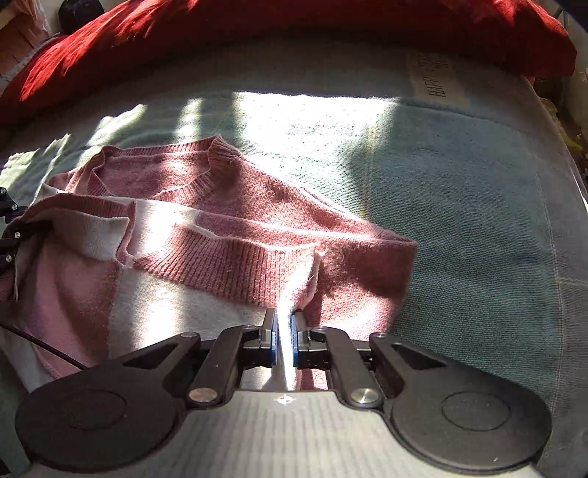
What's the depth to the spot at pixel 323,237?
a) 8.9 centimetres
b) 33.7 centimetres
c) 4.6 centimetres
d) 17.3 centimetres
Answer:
d) 17.3 centimetres
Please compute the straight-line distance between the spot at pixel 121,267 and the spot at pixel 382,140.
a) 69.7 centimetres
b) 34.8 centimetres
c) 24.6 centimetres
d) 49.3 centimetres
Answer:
c) 24.6 centimetres
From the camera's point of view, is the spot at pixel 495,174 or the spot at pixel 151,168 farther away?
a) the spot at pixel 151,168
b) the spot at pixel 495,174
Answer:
a) the spot at pixel 151,168
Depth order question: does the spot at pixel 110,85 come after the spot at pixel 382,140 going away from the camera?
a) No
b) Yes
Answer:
b) Yes
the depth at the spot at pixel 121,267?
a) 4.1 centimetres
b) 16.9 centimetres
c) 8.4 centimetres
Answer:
b) 16.9 centimetres
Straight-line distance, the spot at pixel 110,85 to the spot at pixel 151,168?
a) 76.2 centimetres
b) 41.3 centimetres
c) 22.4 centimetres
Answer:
b) 41.3 centimetres
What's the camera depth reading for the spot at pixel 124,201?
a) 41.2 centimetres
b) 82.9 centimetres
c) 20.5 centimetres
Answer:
c) 20.5 centimetres
